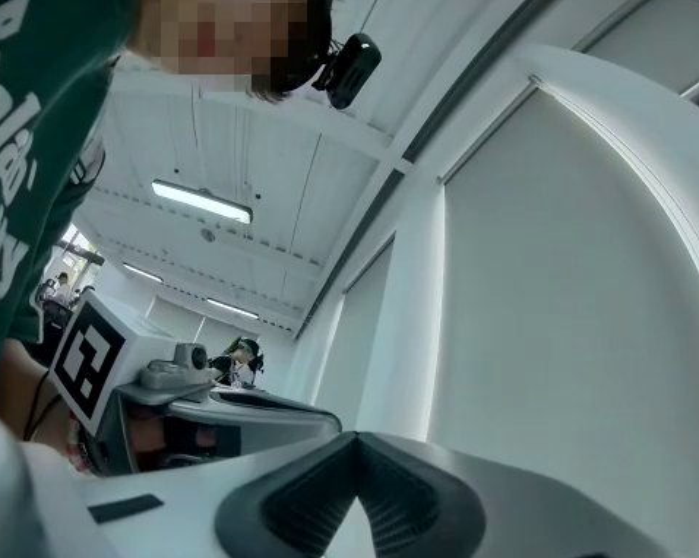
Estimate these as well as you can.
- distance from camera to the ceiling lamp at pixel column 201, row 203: 73.5 inches
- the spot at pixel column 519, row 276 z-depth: 20.8 inches
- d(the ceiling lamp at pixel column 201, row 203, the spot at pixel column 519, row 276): 93.8 inches
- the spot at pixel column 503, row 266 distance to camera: 23.7 inches
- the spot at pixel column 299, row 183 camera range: 76.2 inches
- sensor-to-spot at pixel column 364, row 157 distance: 63.2 inches
